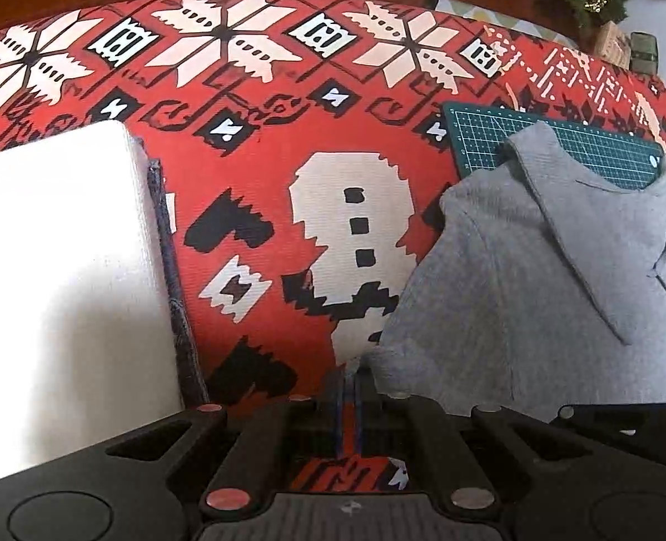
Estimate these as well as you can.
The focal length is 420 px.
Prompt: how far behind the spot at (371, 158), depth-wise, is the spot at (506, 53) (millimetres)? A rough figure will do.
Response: 57 mm

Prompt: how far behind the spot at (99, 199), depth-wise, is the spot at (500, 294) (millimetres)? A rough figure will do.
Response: 111 mm

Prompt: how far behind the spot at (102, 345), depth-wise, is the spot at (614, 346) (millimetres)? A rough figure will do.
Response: 141 mm

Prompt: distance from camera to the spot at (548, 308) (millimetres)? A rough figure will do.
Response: 234 mm

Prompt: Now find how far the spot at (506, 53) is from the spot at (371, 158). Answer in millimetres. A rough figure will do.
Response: 177 mm

